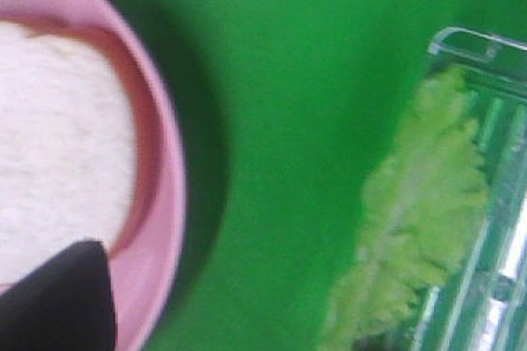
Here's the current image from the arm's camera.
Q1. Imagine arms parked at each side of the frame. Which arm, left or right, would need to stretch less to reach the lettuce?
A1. Right.

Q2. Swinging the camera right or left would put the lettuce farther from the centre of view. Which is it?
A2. Left.

